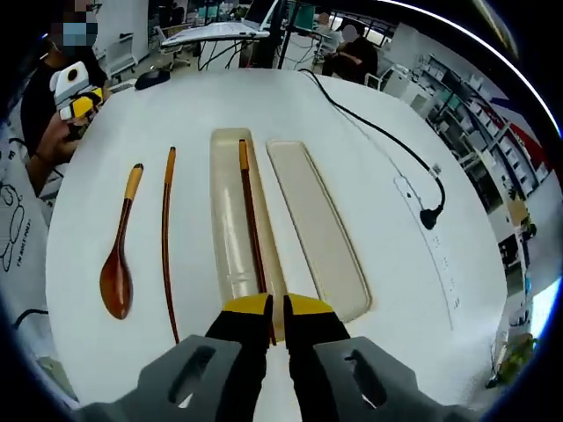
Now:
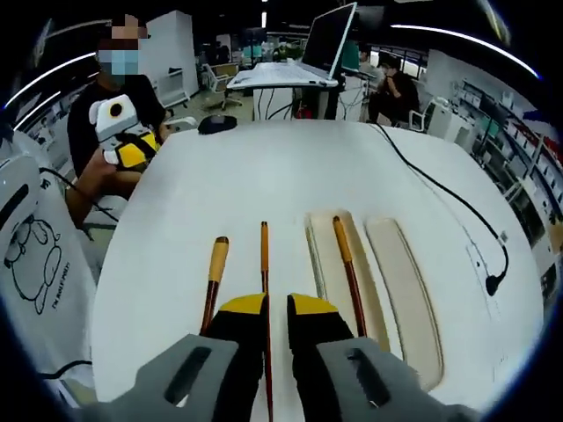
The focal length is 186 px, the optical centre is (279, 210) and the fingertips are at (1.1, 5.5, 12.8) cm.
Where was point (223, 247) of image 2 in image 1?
[138, 171]
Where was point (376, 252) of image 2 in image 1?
[275, 168]
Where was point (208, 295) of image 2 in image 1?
[123, 210]
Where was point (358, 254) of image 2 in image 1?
[254, 166]
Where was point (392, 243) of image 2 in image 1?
[297, 162]
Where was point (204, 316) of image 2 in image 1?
[119, 229]
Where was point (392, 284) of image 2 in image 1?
[292, 197]
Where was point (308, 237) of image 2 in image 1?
[210, 156]
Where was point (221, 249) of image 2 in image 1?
[136, 173]
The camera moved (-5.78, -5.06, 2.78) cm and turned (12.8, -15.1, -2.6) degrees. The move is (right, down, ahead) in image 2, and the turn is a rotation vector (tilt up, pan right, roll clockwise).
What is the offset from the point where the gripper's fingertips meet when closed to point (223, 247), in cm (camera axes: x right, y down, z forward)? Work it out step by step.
Match in image 1: (138, 171)
Lens distortion: too large to triangulate
Estimated depth ≈ 19.2 cm
Right of the camera ≈ -6.1 cm
Down from the camera ≈ 4.0 cm
Offset = (right, down, depth) - fingertips = (-6.1, 4.0, 19.2) - (1.1, 5.5, 12.8) = (-7.2, -1.5, 6.4) cm
Between the fingers? no
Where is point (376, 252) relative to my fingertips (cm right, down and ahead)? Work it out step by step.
Match in image 1: (275, 168)
Lens distortion: too large to triangulate
Estimated depth ≈ 19.6 cm
Right of the camera ≈ 11.5 cm
Down from the camera ≈ 5.0 cm
Offset = (right, down, depth) - fingertips = (11.5, 5.0, 19.6) - (1.1, 5.5, 12.8) = (10.4, -0.5, 6.8) cm
Between the fingers? no
